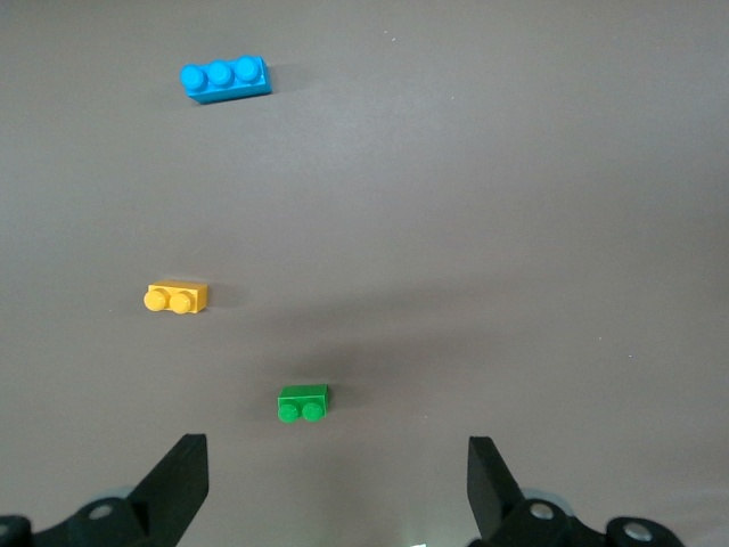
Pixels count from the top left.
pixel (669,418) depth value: 25.0 in
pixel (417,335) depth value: 24.0 in
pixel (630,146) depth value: 22.3 in
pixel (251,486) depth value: 25.6 in
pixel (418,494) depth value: 25.7 in
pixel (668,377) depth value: 24.5 in
